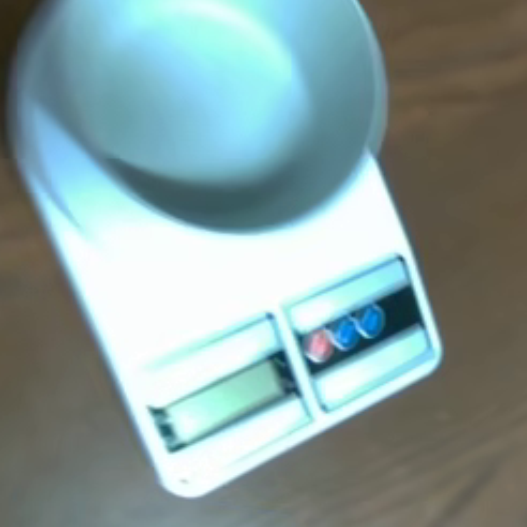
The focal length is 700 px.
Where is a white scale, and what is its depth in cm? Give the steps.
Location: (198, 88)
Endpoints: (64, 261), (384, 118)
Size in the image = sqrt((384 - 64)^2 + (261 - 118)^2) = 350 px
Real size: about 14.0 cm
Depth = focal length * real size / size in the image = 700 * 14.0 / 350 = 28.0 cm
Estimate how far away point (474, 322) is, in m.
0.380
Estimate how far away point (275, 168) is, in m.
0.296
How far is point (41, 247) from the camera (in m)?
0.299
